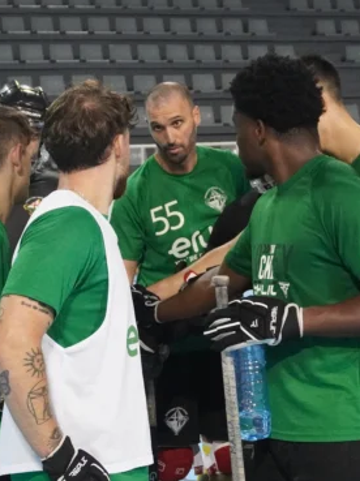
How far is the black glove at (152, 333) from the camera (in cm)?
305.0
